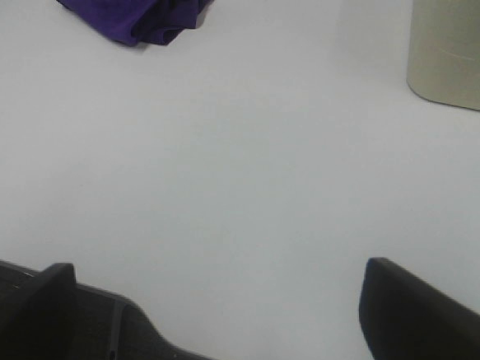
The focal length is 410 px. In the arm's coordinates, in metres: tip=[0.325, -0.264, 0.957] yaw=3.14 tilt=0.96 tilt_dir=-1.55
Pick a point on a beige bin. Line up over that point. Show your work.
Beige bin: at (445, 49)
Spot straight below the gripper: below the image
Error right in the image ~ 0.222 m
Error up in the image ~ 0.289 m
Image right, in the arm's axes = (cos(yaw), sin(yaw)) = (cos(3.14), sin(3.14)) = (-1.000, 0.002)
Image up, in the arm's axes = (-sin(yaw), cos(yaw)) = (-0.002, -1.000)
Move = error right * image right + error up * image up = 0.222 * (-1.000, 0.002) + 0.289 * (-0.002, -1.000) = (-0.223, -0.289) m
Target = tip + move = (0.325, -0.264) + (-0.223, -0.289) = (0.102, -0.553) m
Distance to move = sqrt((-0.223)**2 + (-0.289)**2) = 0.365 m
Lined up before moving (within 0.02 m)? 0.365 >= 0.02, so no
